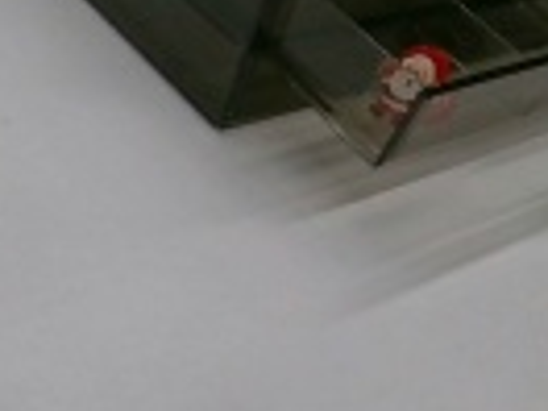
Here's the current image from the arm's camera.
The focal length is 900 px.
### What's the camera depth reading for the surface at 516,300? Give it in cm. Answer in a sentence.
The surface at 516,300 has a depth from the camera of 32 centimetres.

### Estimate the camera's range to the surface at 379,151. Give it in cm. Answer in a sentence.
In camera coordinates, the surface at 379,151 has a depth of 29 centimetres.

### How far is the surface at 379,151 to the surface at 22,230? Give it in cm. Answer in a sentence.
The surface at 379,151 and the surface at 22,230 sit about 11 centimetres from each other.

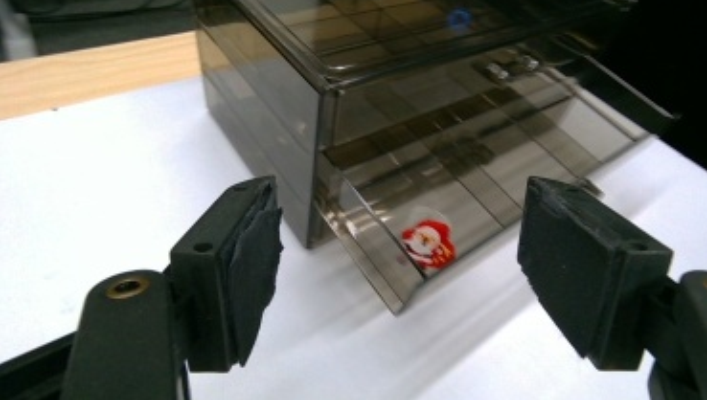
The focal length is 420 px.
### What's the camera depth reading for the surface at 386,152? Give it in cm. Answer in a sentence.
The surface at 386,152 has a depth from the camera of 20 centimetres.

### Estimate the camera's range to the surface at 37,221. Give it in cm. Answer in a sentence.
In camera coordinates, the surface at 37,221 has a depth of 22 centimetres.

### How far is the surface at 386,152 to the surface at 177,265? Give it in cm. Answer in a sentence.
The surface at 386,152 and the surface at 177,265 sit about 14 centimetres from each other.

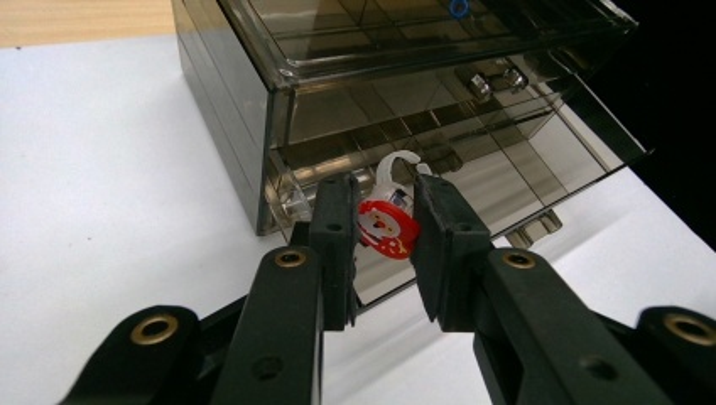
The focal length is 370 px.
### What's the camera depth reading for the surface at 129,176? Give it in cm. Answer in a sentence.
The surface at 129,176 has a depth from the camera of 20 centimetres.

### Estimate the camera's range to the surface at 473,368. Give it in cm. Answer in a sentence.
In camera coordinates, the surface at 473,368 has a depth of 19 centimetres.

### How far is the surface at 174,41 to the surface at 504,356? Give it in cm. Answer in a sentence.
The surface at 174,41 and the surface at 504,356 sit about 28 centimetres from each other.

